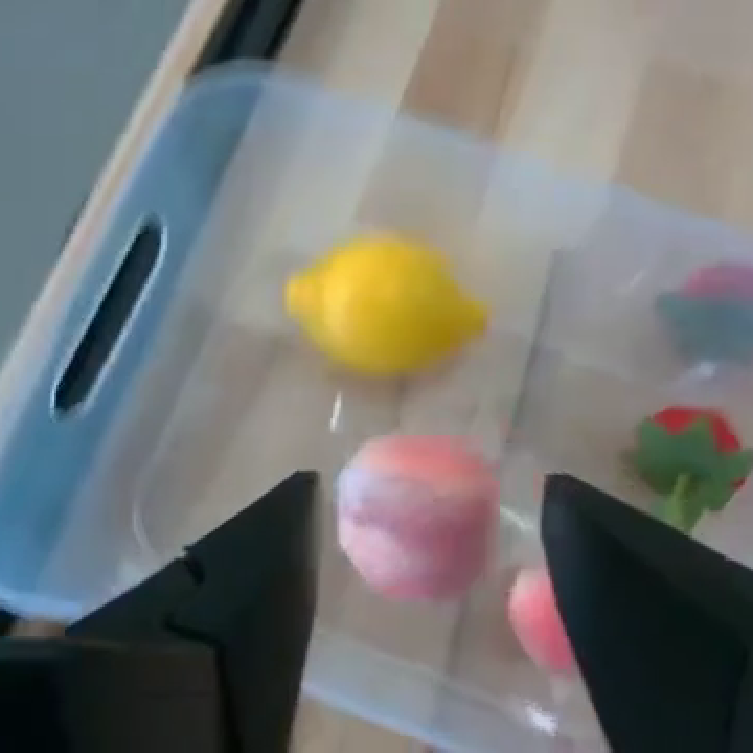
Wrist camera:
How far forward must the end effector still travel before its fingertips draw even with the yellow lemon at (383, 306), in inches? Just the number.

3.8

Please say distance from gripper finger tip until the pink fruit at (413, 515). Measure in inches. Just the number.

0.3

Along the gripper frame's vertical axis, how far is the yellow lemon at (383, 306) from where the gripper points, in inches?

0.4 up

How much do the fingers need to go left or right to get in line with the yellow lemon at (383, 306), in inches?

0.3 to the left

